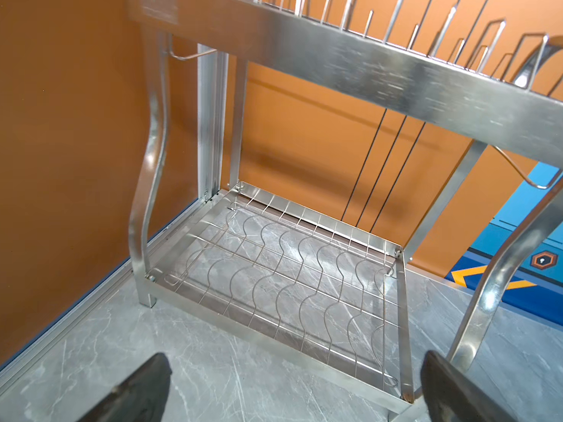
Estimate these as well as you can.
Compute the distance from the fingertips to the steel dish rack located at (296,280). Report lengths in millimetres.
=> ~385 mm
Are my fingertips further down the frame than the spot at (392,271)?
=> yes
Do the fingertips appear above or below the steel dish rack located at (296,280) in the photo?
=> below
